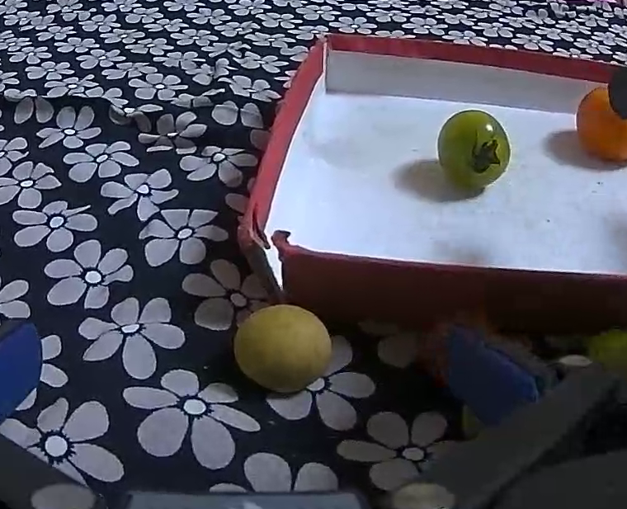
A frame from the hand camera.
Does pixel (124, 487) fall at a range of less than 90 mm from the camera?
No
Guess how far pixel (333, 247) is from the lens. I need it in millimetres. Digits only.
236
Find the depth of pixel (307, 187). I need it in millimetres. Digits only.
265
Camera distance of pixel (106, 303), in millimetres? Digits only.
203
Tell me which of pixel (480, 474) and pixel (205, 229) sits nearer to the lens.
pixel (480, 474)
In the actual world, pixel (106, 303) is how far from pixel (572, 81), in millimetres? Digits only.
283
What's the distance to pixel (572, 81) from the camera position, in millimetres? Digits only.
330
